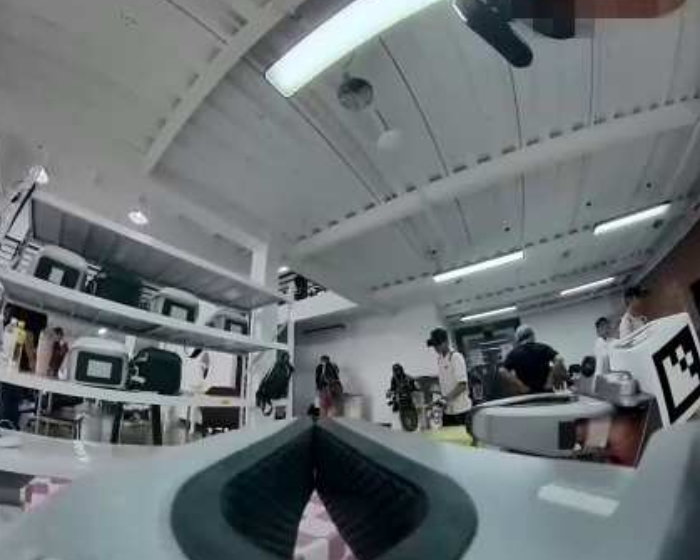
Along the camera's viewing axis, the spot at (380, 96) is 1.65 meters out.
Along the camera's viewing axis, the spot at (126, 310) is 0.97 meters out.
Along the camera's viewing axis, the spot at (259, 183) is 2.30 meters out.
Along the camera's viewing axis, the spot at (386, 72) is 1.49 meters out.
Along the camera's viewing axis, the spot at (157, 96) is 1.30 meters out.
Along the camera's viewing axis, the spot at (373, 69) is 1.46 meters out.
The camera sees the spot at (395, 104) at a depth of 1.72 meters.
The Euclidean distance from the spot at (380, 96) to the spot at (259, 183) measures 1.34 meters.
